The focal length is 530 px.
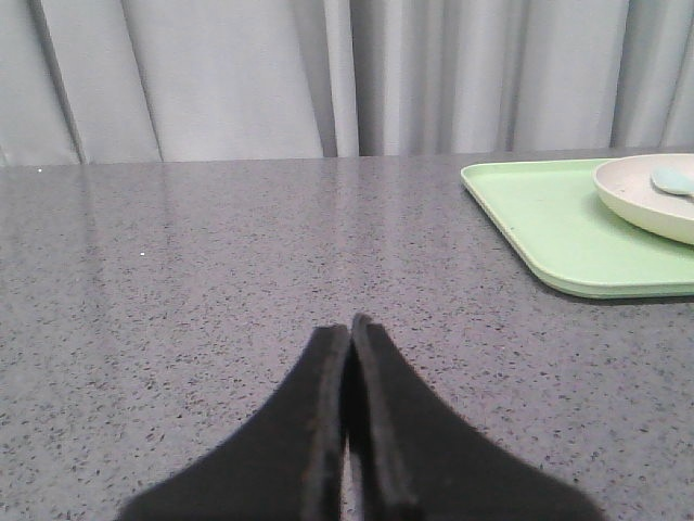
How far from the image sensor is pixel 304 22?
0.582 meters

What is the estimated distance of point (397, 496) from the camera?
2.37 inches

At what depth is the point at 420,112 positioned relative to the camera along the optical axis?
63.4 cm

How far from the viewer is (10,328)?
0.985 feet

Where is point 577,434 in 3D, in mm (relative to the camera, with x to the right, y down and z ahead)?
(91, 78, 212)

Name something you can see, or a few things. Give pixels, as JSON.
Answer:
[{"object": "plate", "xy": [652, 201]}]

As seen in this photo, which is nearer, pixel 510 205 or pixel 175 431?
pixel 175 431

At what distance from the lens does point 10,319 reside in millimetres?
309

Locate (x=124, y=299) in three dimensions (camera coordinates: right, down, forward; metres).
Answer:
(-0.137, 0.038, 0.328)

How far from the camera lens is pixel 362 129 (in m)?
0.639

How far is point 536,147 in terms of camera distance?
654mm

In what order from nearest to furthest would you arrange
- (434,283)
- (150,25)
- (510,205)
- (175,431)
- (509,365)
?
(175,431) → (509,365) → (434,283) → (510,205) → (150,25)

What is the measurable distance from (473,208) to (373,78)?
0.235 meters

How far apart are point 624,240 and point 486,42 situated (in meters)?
0.303

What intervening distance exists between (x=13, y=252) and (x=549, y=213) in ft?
1.373

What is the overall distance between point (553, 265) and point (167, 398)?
0.812ft

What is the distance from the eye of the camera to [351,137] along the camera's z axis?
2.044ft

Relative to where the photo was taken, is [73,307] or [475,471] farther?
[73,307]
